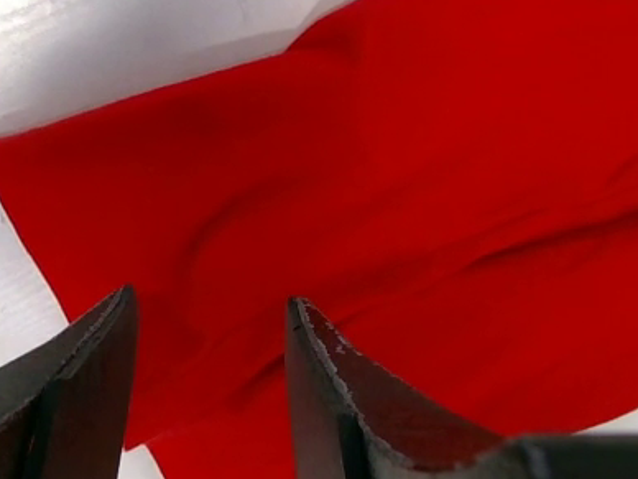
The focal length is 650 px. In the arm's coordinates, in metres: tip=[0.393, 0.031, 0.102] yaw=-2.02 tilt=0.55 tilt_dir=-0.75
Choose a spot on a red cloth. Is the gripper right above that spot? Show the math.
Red cloth: at (499, 162)
Where the gripper would land: (178, 200)
Gap right in the picture ≈ 0.122 m
Gap up in the picture ≈ 0.010 m
Picture right, in the arm's axes = (cos(yaw), sin(yaw)) = (cos(-2.02), sin(-2.02)) = (-0.434, -0.901)
Picture up, in the arm's axes = (-sin(yaw), cos(yaw)) = (0.901, -0.434)
Move = gap right * picture right + gap up * picture up = 0.122 * (-0.434, -0.901) + 0.010 * (0.901, -0.434) = (-0.044, -0.114) m
Target = tip + move = (0.393, 0.031) + (-0.044, -0.114) = (0.349, -0.083) m
Distance to move = sqrt((-0.044)^2 + (-0.114)^2) = 0.122 m
Lined up (within 0.02 m)? 0.122 >= 0.02, so no
